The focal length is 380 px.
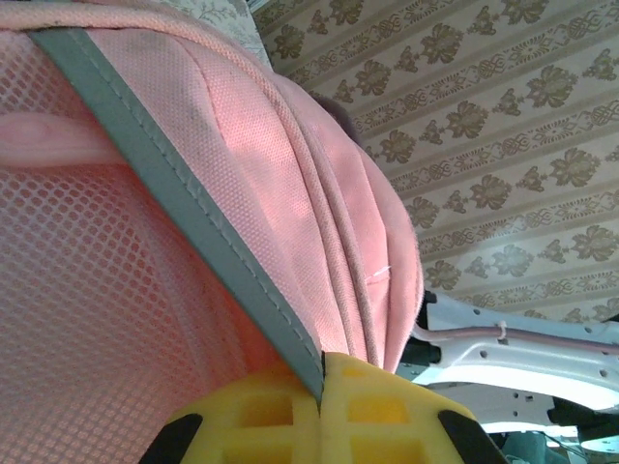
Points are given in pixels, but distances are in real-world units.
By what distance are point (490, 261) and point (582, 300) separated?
17.2cm

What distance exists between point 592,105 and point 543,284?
32.3cm

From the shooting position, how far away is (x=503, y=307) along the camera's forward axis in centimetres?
75.5

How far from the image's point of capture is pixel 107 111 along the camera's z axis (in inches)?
2.98

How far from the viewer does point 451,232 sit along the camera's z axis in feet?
2.470

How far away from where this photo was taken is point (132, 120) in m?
0.076

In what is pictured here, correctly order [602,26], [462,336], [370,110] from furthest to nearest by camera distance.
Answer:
1. [370,110]
2. [602,26]
3. [462,336]

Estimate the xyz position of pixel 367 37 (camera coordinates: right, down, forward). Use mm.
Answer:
(103, -370, 709)

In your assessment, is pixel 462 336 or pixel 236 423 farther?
pixel 462 336

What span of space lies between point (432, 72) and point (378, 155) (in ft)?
0.592

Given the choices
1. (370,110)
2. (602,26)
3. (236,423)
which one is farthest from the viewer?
(370,110)

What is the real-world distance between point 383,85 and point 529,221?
0.374m

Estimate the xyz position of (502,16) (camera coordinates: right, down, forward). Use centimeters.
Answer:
(31.2, -35.5, 61.3)

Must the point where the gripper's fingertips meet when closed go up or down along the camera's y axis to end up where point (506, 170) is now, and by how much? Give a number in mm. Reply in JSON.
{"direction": "up", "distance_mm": 147}

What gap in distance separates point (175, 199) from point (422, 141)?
713 mm

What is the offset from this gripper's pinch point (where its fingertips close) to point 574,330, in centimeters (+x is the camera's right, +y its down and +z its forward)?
(20.4, 4.3, 20.0)

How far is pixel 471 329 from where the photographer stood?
10.98 inches

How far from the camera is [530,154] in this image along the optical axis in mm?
655

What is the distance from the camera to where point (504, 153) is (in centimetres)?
67.2

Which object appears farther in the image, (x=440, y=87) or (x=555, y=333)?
(x=440, y=87)

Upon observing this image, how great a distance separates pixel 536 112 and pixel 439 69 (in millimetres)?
181

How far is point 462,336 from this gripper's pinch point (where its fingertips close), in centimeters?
21.5

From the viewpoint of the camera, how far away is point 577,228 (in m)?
0.659

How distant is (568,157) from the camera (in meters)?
0.634

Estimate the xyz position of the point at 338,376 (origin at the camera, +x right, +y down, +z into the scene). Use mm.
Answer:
(5, 29, 77)

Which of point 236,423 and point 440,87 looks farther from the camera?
point 440,87

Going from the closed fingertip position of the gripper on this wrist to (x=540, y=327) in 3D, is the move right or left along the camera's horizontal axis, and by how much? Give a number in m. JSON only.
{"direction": "right", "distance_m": 0.176}
